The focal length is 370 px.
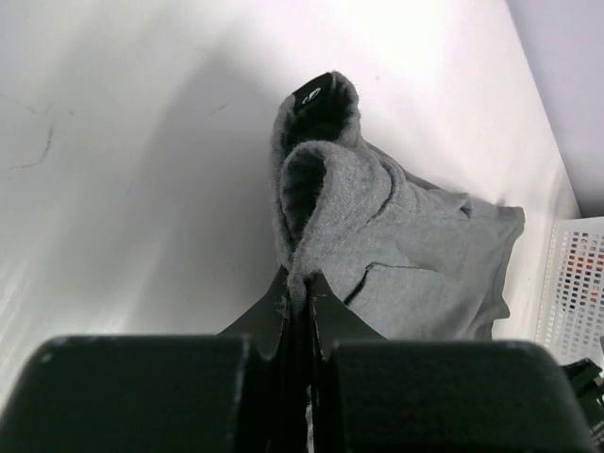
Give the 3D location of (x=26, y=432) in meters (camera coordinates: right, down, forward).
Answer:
(-0.022, 0.016, 0.030)

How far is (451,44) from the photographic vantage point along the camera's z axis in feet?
1.167

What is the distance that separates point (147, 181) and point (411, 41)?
25.6 cm

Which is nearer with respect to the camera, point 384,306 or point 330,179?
point 330,179

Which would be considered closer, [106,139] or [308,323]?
[308,323]

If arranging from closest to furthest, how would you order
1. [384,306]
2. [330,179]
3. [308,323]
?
[308,323] < [330,179] < [384,306]

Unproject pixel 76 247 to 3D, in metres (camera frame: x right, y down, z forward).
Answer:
(-0.104, 0.009, 0.168)

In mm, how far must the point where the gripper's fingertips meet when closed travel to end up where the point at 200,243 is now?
83

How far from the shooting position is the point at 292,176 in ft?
0.459

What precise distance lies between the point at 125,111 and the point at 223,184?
6.3cm

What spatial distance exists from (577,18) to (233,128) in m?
0.443

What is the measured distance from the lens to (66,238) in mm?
164

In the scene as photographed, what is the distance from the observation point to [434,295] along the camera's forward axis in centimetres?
34.8

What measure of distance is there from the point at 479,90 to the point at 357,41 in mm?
207

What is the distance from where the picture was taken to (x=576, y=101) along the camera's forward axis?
51.9cm

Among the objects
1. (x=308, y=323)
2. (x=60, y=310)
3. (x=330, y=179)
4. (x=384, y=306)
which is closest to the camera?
(x=308, y=323)

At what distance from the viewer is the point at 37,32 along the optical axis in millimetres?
148

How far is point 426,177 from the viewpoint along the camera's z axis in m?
0.356

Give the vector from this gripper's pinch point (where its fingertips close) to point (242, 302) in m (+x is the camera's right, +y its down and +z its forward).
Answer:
(-0.037, 0.029, 0.083)

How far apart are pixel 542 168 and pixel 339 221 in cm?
57.8

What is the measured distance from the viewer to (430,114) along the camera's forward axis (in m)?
0.348

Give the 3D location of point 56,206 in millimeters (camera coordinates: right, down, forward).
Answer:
(-109, -10, 160)

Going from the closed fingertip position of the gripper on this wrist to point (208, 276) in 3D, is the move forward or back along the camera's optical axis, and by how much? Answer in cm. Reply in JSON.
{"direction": "forward", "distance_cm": 6.5}

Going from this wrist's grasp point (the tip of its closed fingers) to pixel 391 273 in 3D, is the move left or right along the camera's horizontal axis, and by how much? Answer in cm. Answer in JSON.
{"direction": "right", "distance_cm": 7.3}

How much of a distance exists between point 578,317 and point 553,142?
30.2cm

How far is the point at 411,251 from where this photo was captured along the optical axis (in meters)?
0.315

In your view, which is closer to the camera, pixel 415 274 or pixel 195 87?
pixel 195 87
